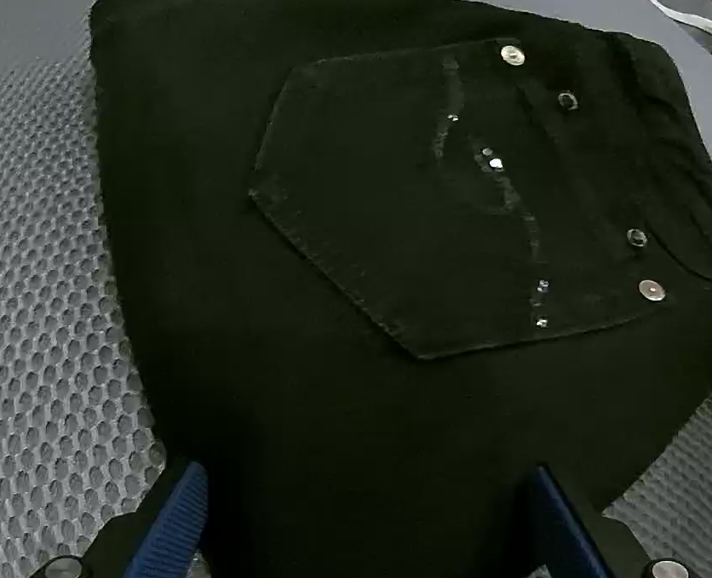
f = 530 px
[request] distance camera the point at column 295, row 14
No need to be exact. Reply in plain English.
[reply] 183 millimetres.
[request] Let me know the depth of the point at column 591, row 447. No need to be exact. Reply in plain English.
[reply] I'd estimate 137 millimetres.
[request] Find the distance between the point at column 415, row 274 and the camera. No need to be exact. Reply in plain English.
[reply] It's about 148 millimetres away.
[request] What's the depth of the point at column 392, row 569 in this frame? No need to be exact. Reply in plain English.
[reply] Estimated at 112 millimetres.
[request] From where this photo was taken, how far away is the point at column 221, row 100? No need to be exact. Reply in plain English.
[reply] The camera is 158 millimetres from the point at column 221, row 100.
[request] Depth of the point at column 449, row 243 from the viewer? No need to be exact. Reply in plain English.
[reply] Approximately 158 millimetres.
